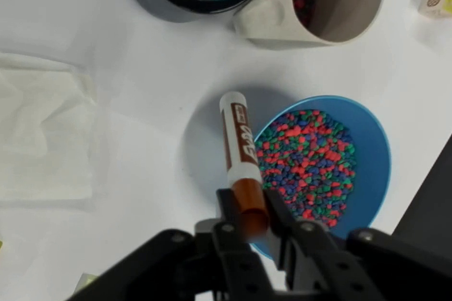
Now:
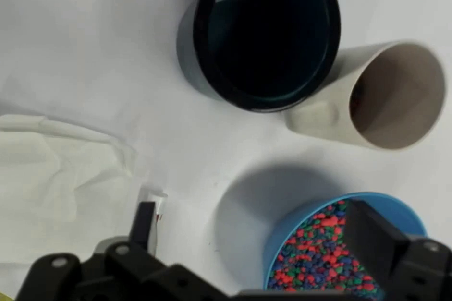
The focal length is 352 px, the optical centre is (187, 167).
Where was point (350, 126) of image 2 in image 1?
[296, 22]
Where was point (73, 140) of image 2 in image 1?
[31, 72]
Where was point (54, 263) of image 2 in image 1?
on the gripper
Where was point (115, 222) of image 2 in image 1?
[86, 153]
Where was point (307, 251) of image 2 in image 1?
[276, 164]
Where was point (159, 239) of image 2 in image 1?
[132, 168]
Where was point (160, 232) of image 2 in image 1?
[132, 161]
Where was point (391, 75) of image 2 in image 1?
out of view
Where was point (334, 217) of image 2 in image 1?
[297, 127]
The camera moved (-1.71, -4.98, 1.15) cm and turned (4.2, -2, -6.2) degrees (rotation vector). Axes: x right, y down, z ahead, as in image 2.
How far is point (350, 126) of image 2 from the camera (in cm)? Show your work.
Match in image 1: (296, 22)
Lens distortion: small
With the camera's turn undone = (296, 22) rotated by (-4.2, 2, 6.2) degrees = (320, 63)
Disparity in y = 63 - 126 = -63 px
Pixels from centre = 63 - 167 = -104 px
Depth = (focal length · move down - pixels from centre · move ahead) / disparity = (352 · (-4.98) - (-104) · 1.15) / (-63) = (-1752.96 - (-119.6)) / (-63) = -1633.36 / (-63) = 25.9 cm
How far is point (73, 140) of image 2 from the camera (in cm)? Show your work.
Match in image 1: (31, 72)
Lens distortion: small
With the camera's turn undone = (31, 72) rotated by (-4.2, 2, 6.2) degrees = (58, 85)
Disparity in y = 85 - 140 = -55 px
Pixels from centre = 85 - 167 = -82 px
Depth = (focal length · move down - pixels from centre · move ahead) / disparity = (352 · (-4.98) - (-82) · 1.15) / (-55) = (-1752.96 - (-94.3)) / (-55) = -1658.66 / (-55) = 30.2 cm
